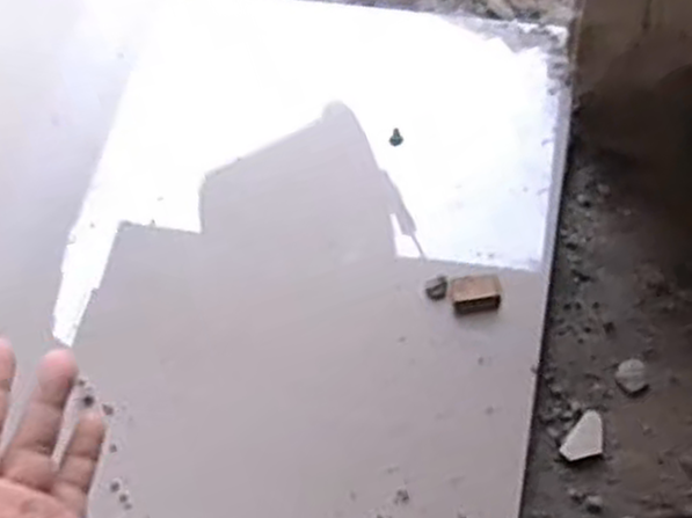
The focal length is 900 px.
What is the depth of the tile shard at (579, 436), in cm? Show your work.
Opposite edges: (585, 411), (585, 459)
Actual span: about 3.6 cm
Span in the image = 459 - 411 = 48 px
Depth = focal length * actual span / span in the image = 900 * 3.6 / 48 = 67.5 cm
